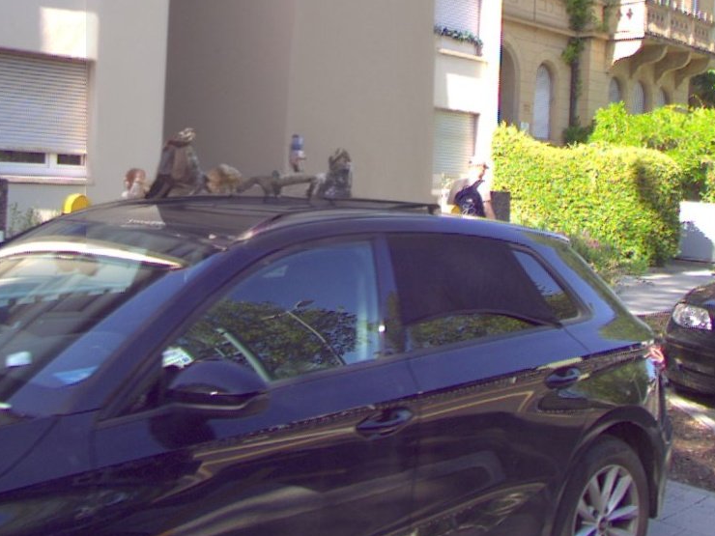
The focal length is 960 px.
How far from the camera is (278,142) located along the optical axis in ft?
56.7

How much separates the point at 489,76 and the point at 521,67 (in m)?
2.91

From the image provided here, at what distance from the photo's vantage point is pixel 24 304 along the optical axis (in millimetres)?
3342

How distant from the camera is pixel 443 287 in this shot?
321cm

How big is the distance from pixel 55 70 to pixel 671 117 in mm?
15590

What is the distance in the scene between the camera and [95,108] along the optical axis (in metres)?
13.6

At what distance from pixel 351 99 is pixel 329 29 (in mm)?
3034

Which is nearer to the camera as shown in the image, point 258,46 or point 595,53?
point 258,46

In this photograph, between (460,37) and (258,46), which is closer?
(258,46)

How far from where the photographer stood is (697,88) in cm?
3024

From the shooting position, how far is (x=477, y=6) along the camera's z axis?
66.9 ft

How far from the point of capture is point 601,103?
82.3 feet

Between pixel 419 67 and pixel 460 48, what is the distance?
1.32 m

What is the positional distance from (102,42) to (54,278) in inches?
449

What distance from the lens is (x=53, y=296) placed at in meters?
2.84

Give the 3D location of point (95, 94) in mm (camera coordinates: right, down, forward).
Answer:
(-3829, -2441, 13541)

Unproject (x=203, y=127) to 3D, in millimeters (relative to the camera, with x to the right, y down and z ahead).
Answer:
(-2598, -2248, 15803)

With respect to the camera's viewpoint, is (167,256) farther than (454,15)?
No

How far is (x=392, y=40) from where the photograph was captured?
18.3m

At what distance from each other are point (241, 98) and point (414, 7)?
4.27 metres

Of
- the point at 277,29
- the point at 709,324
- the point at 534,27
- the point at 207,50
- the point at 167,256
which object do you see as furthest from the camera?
the point at 534,27

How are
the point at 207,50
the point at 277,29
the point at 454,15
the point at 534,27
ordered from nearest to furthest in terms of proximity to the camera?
the point at 207,50, the point at 277,29, the point at 454,15, the point at 534,27

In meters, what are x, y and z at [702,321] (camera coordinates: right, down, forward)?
(2.42, 0.35, 7.24)
